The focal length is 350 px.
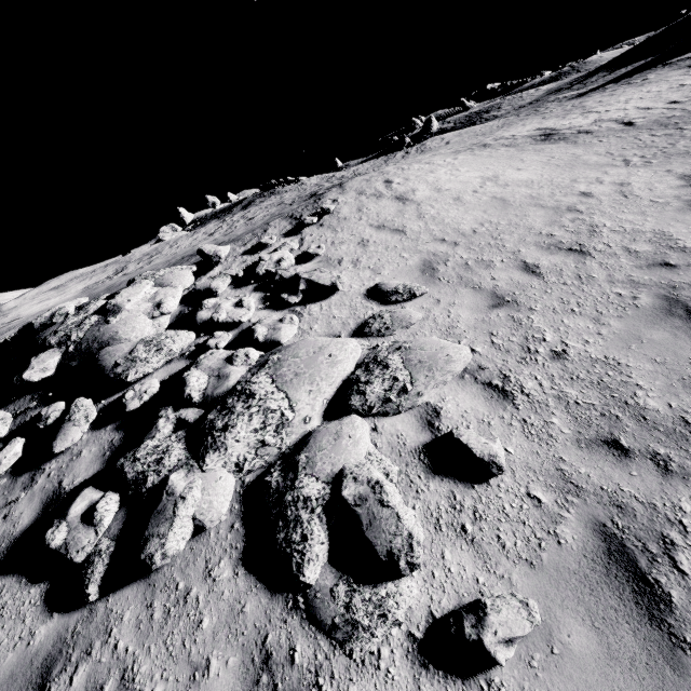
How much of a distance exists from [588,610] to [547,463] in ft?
4.58

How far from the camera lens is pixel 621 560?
122 inches

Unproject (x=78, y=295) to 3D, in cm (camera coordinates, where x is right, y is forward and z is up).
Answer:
(-1434, 1855, 270)

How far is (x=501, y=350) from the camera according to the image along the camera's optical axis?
542 centimetres

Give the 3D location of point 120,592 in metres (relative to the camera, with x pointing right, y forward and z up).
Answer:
(-2.62, 4.02, -2.87)

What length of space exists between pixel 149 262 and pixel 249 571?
76.3ft

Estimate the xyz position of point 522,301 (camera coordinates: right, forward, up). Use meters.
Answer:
(3.16, 6.18, 0.78)

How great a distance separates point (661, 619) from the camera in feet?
9.03

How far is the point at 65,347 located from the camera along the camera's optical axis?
7.64 m

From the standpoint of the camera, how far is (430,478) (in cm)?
410

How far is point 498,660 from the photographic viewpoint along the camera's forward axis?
2771 mm

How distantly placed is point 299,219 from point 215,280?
453cm

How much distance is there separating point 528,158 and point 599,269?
9454mm

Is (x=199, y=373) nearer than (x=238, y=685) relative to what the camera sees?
No

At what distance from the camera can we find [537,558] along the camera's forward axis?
3.31m

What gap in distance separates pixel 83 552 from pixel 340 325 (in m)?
4.96

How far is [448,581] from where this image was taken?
10.9 feet

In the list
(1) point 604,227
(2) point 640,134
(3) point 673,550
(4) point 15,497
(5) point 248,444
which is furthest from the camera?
(2) point 640,134

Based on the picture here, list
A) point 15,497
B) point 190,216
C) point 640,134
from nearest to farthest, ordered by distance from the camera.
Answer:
1. point 15,497
2. point 640,134
3. point 190,216

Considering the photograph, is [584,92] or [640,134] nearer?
[640,134]

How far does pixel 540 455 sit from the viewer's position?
13.3 ft

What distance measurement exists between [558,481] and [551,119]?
93.1 ft
